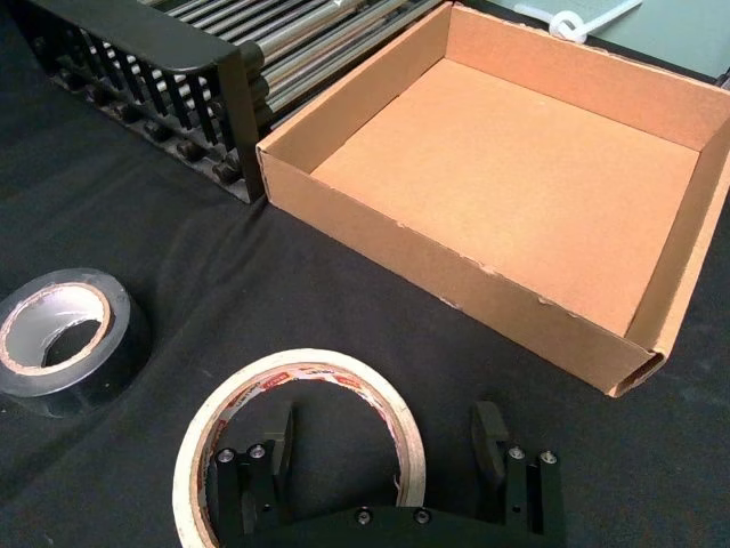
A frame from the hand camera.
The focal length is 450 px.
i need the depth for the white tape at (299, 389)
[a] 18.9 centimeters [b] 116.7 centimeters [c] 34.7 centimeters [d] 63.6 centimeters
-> a
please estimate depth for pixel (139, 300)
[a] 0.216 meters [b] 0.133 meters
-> a
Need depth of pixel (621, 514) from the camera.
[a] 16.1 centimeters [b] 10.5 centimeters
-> a
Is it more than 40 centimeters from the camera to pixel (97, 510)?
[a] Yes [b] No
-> b
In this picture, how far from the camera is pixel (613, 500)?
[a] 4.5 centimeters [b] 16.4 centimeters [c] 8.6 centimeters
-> b
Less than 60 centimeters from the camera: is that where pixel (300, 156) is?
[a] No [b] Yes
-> b
